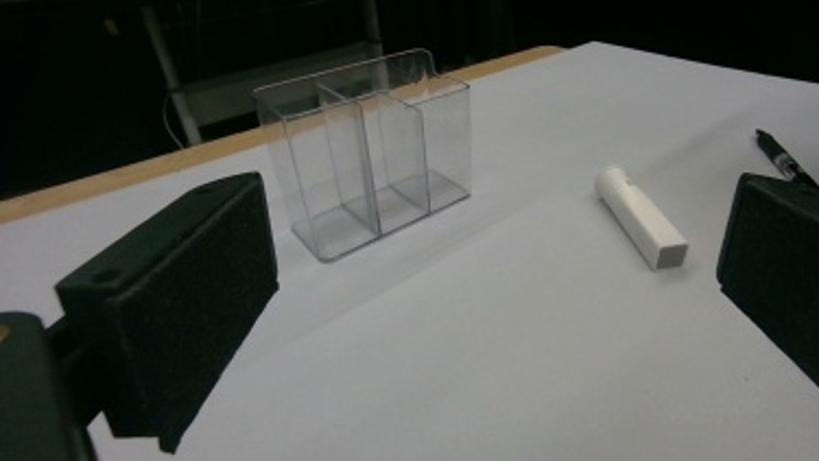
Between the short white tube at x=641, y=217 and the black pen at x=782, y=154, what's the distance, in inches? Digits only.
6.9

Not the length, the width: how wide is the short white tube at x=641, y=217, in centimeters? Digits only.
2.5

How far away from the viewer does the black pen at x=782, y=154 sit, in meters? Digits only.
0.380

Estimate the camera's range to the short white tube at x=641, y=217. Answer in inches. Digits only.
11.8

